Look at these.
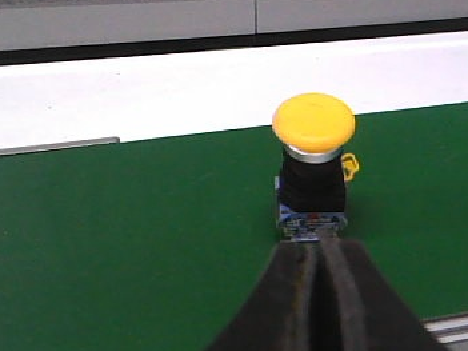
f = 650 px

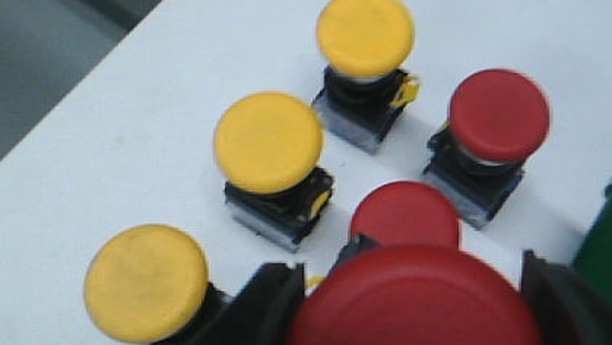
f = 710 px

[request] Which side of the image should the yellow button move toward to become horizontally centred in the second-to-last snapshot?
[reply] left
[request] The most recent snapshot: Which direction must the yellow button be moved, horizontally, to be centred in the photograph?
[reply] right
